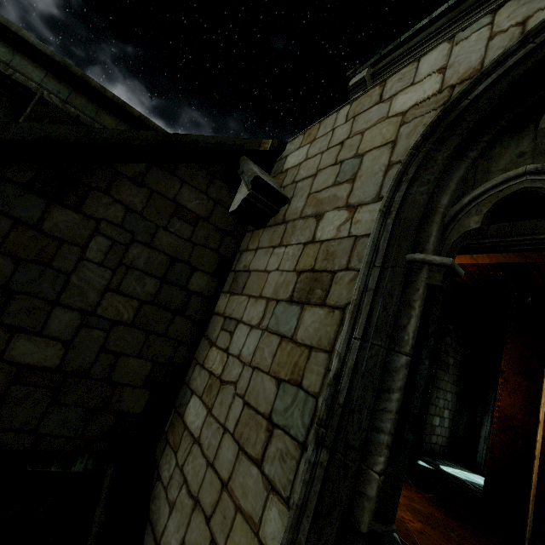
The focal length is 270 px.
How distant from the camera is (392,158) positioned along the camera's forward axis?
8.42ft

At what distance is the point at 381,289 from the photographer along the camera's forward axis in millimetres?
2105

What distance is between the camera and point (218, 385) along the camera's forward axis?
325 cm

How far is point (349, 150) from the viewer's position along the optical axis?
319 cm

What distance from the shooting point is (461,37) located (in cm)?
252

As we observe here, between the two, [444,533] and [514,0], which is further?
[444,533]

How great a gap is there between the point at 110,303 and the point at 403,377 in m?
3.38

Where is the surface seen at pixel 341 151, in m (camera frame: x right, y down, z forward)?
(0.84, -1.48, 3.33)

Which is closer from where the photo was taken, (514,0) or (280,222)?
(514,0)

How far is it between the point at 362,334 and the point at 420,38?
825cm

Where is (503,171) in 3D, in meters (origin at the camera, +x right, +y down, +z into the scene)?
(1.69, -0.74, 1.99)

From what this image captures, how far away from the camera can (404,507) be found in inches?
201

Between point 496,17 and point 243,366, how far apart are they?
3947 mm

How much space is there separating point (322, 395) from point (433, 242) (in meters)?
1.45

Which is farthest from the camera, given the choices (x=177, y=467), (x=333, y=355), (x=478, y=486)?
(x=478, y=486)

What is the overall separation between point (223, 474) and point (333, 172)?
11.1ft

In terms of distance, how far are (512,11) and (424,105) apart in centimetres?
83

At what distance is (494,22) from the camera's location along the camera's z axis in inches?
90.7

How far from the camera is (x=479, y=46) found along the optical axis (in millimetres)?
2328

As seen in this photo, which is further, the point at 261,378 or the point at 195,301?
the point at 195,301

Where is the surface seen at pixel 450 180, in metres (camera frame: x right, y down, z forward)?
(1.43, -0.73, 2.18)

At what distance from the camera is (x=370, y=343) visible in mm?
1955

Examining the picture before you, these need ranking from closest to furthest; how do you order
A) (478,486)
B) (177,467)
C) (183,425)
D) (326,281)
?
(326,281)
(177,467)
(183,425)
(478,486)
